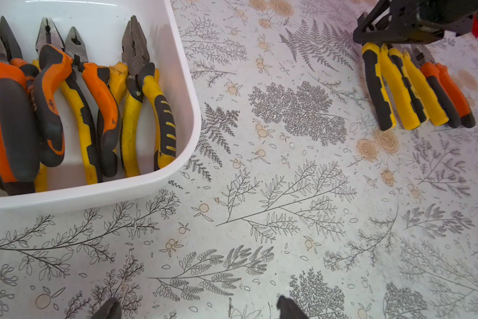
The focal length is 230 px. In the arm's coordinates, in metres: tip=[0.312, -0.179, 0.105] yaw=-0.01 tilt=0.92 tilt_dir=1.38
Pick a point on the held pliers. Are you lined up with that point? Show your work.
Held pliers: at (377, 84)
Where the gripper would land if lowered vertically: (179, 298)
Error right in the picture ≈ 0.244 m
Error up in the picture ≈ 0.229 m
Picture right, in the arm's axes = (cos(yaw), sin(yaw)) = (cos(-0.01), sin(-0.01)) = (1.000, -0.010)
Picture up, in the arm's axes = (-sin(yaw), cos(yaw)) = (0.010, 1.000)
Move = error right × picture right + error up × picture up = 0.244 × (1.000, -0.010) + 0.229 × (0.010, 1.000) = (0.246, 0.227) m
Target = tip + move = (0.312, -0.179) + (0.246, 0.227) = (0.558, 0.048) m
Distance to move = √(0.246² + 0.227²) = 0.335 m
Lined up (within 0.02 m)? 0.335 ≥ 0.02, so no
